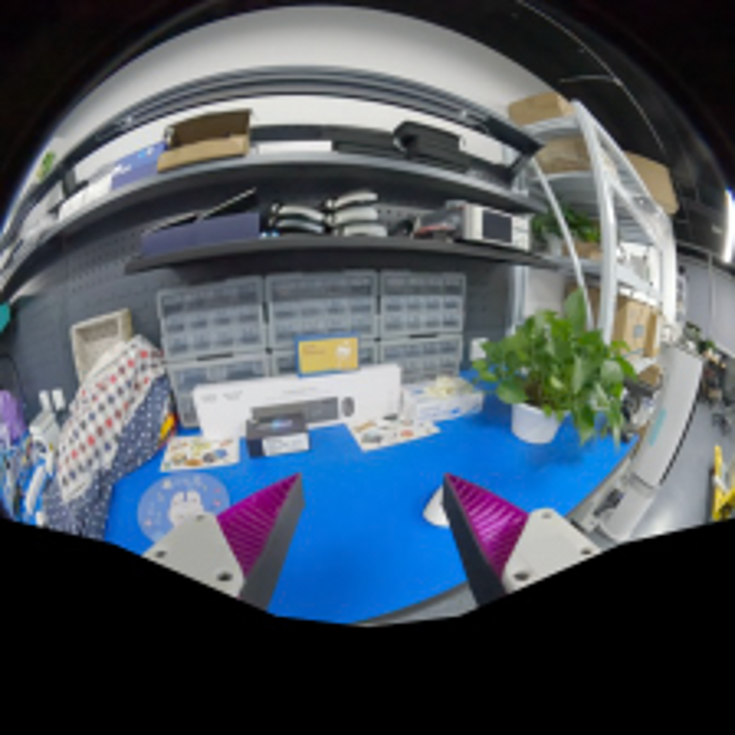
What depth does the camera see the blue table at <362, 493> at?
approximately 0.49 metres
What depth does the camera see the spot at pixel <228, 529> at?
approximately 0.09 metres
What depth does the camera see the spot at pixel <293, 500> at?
approximately 0.13 metres
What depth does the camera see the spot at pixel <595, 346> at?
approximately 0.52 metres
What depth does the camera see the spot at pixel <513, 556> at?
approximately 0.07 metres
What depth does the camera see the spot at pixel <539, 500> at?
approximately 0.43 metres
